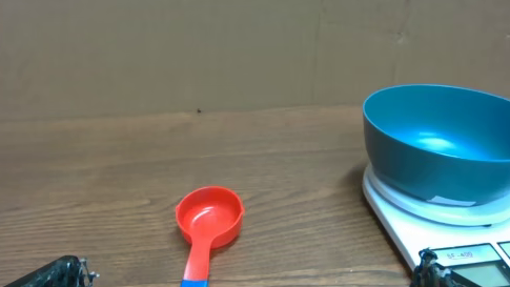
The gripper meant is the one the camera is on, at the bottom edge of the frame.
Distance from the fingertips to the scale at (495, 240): 0.298 metres.
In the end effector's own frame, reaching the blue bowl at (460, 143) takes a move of 0.240 metres right, 0.088 metres down and 0.289 metres forward.
